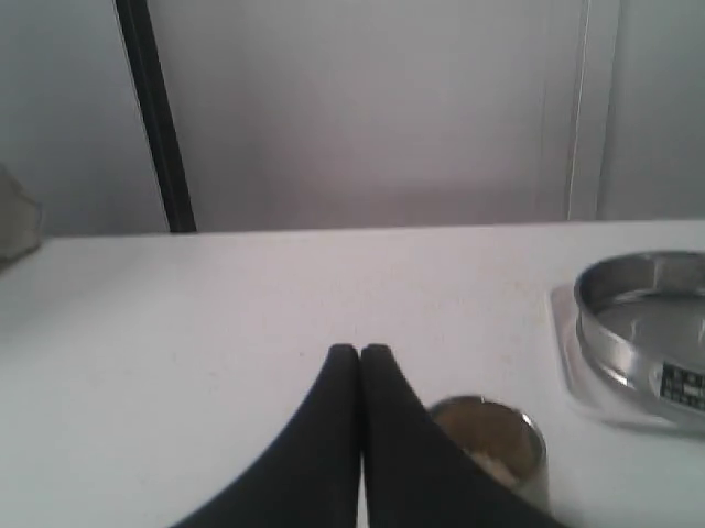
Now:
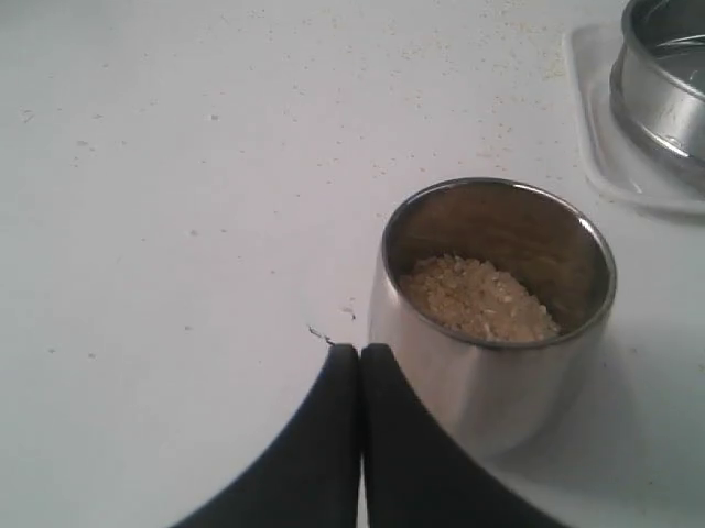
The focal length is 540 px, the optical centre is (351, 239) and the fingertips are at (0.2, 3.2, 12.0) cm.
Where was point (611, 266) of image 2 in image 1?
[542, 444]
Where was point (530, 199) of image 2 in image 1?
[496, 409]
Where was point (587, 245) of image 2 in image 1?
[529, 433]
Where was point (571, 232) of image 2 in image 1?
[523, 425]
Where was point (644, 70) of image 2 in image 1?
[590, 323]
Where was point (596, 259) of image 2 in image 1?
[536, 439]
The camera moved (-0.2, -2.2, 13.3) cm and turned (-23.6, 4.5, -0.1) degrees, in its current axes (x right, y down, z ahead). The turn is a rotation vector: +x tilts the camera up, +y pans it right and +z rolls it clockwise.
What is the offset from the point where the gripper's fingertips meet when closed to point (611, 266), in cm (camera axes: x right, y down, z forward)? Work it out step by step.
Same point in image 1: (542, 444)
Lens distortion: small
Without the rotation = (542, 444) rotated by (23.6, -4.5, 0.1) degrees = (484, 211)
Shift in x = 484 - 611 = -127 px
Pixels from centre = 484 - 351 = 133 px
Depth = (focal length * move right - pixels from centre * move ahead) / shift = (540 * (-0.2) - 133 * 13.3) / (-127) = (-108 - 1768.9) / (-127) = -1876.9 / (-127) = 14.8 cm
Right of the camera = (x - centre x) * depth / focal length = (611 - 351) * 14.8 / 540 = 7.1 cm
Down from the camera = (y - centre y) * depth / focal length = (266 - 239) * 14.8 / 540 = 0.7 cm
From the fingertips = (right, down, depth) - fingertips = (7.1, 0.7, 14.8) - (0.2, 3.2, 12.0) = (6.9, -2.5, 2.8) cm
Would the fingertips close on that exact spot? no
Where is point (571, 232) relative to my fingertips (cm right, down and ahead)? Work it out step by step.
Same point in image 1: (523, 425)
Lens distortion: small
Without the rotation = (523, 425) rotated by (23.6, -4.5, 0.1) degrees = (469, 194)
Shift in x = 469 - 571 = -102 px
Pixels from centre = 469 - 351 = 118 px
Depth = (focal length * move right - pixels from centre * move ahead) / shift = (540 * (-0.2) - 118 * 13.3) / (-102) = (-108 - 1569.4) / (-102) = -1677.4 / (-102) = 16.4 cm
Right of the camera = (x - centre x) * depth / focal length = (571 - 351) * 16.4 / 540 = 6.7 cm
Down from the camera = (y - centre y) * depth / focal length = (232 - 239) * 16.4 / 540 = -0.2 cm
From the fingertips = (right, down, depth) - fingertips = (6.7, -0.2, 16.4) - (0.2, 3.2, 12.0) = (6.5, -3.4, 4.4) cm
Would the fingertips close on that exact spot? no
